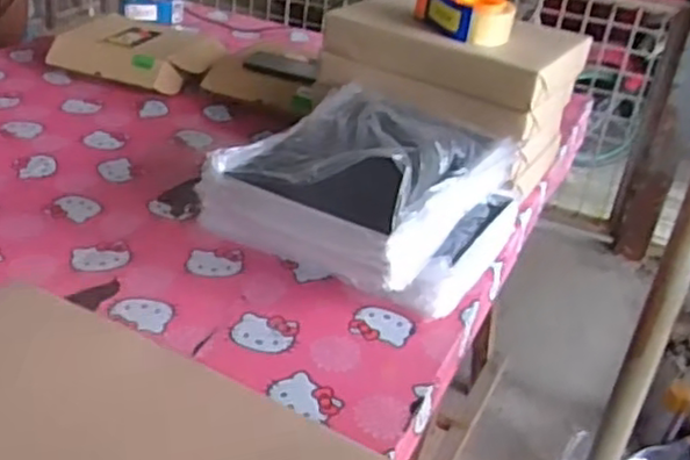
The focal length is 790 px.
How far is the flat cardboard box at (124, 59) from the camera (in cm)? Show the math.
Edge pixels: (58, 33), (208, 70)
Real size ≈ 33.6 cm
Size in the image = √((208 − 58)² + (70 − 33)²) = 154 px
Distance = focal length × real size ÷ size in the image = 790 × 33.6 ÷ 154 = 172.4 cm
